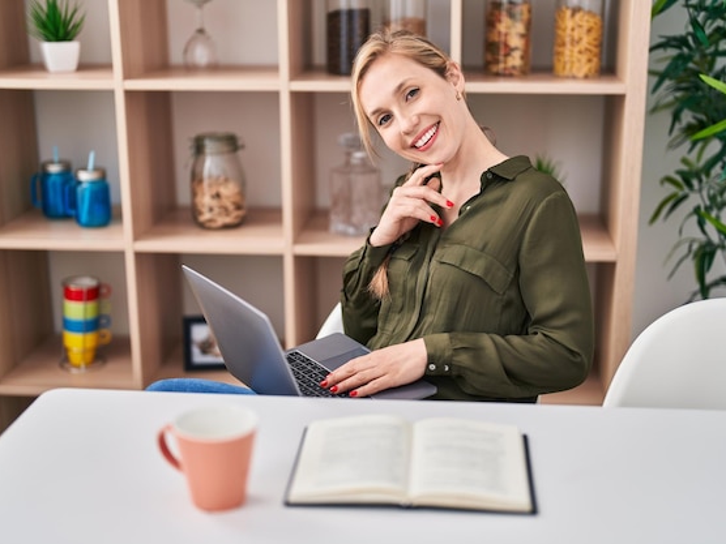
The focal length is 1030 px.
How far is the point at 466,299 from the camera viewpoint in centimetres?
171

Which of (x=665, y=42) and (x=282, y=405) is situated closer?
(x=282, y=405)

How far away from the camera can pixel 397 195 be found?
5.83 ft

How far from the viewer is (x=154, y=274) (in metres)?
2.85

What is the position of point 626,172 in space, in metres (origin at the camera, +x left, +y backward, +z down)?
(-0.63, -2.47, -0.24)

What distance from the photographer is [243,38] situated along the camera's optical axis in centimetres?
288

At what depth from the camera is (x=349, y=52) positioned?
257 centimetres

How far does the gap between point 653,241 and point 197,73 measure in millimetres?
1338

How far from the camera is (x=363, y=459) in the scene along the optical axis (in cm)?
111

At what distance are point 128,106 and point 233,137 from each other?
0.28 m

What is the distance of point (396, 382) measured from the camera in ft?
5.31

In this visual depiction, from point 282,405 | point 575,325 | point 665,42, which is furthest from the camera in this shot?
point 665,42

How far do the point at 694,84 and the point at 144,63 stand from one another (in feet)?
4.73

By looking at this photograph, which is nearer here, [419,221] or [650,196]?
[419,221]

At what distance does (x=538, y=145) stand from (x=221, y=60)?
3.03 feet

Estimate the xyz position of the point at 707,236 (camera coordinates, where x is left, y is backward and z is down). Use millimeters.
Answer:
(-900, -2683, -92)

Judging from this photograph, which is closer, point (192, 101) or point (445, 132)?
point (445, 132)

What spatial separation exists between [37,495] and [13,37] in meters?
2.09

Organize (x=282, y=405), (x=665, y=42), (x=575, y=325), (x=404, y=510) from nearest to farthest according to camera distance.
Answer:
(x=404, y=510), (x=282, y=405), (x=575, y=325), (x=665, y=42)

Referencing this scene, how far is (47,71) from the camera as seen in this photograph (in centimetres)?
276

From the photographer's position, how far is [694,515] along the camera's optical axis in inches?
41.6

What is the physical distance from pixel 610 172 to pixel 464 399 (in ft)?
3.93

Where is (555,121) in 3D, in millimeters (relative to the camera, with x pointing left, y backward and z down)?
(-535, -2846, -417)
